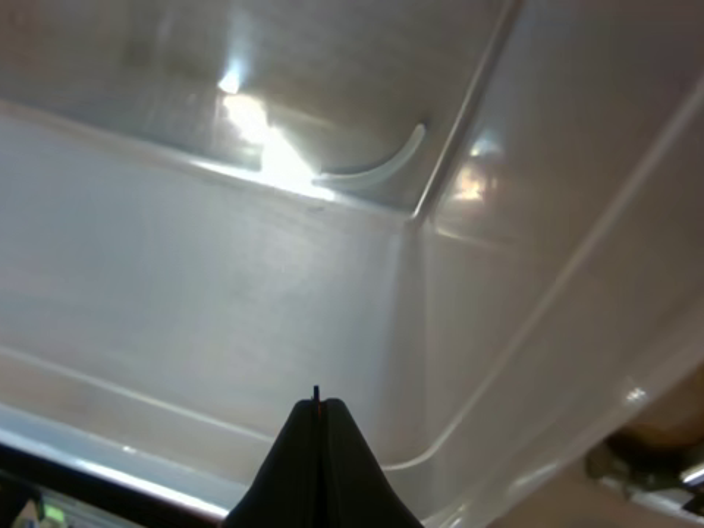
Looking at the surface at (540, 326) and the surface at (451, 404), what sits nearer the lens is the surface at (540, 326).
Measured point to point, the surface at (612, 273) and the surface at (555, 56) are 7.8 cm apart.
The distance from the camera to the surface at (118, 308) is 21.7 cm.
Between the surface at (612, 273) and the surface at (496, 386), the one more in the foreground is the surface at (612, 273).
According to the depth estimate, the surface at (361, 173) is 15.6 cm from the camera.
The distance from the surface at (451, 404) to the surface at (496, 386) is 2.2 cm.
